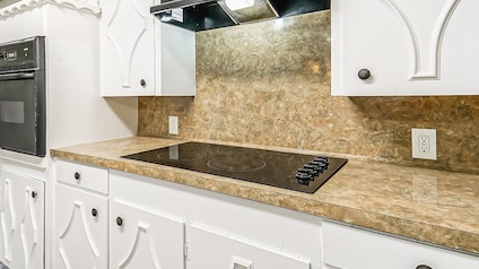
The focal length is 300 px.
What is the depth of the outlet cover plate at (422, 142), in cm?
127.3
